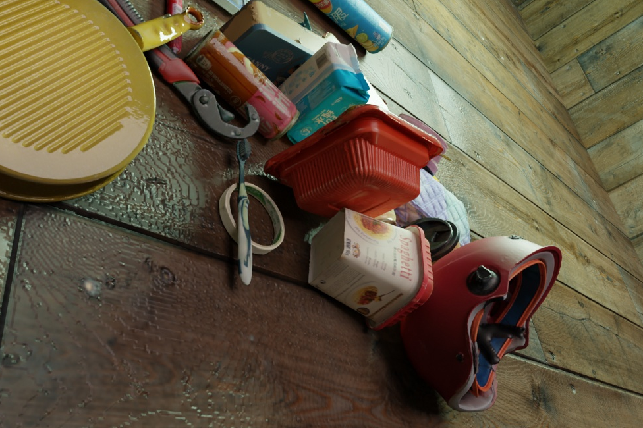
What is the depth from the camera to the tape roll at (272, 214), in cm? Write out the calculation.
Edges: (252, 183), (252, 253)
Actual size across the line of sight ~ 7.8 cm
Size in the image = 253 - 183 = 70 px
Focal length ~ 600 px
Depth = focal length * actual size / size in the image = 600 * 7.8 / 70 = 66.9 cm
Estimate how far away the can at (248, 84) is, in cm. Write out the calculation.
Edges: (198, 42), (287, 130)
Actual size across the line of sight ~ 15.7 cm
Size in the image = sqrt((287 - 198)**2 + (130 - 42)**2) = 125 px
Depth = focal length * actual size / size in the image = 600 * 15.7 / 125 = 75.4 cm
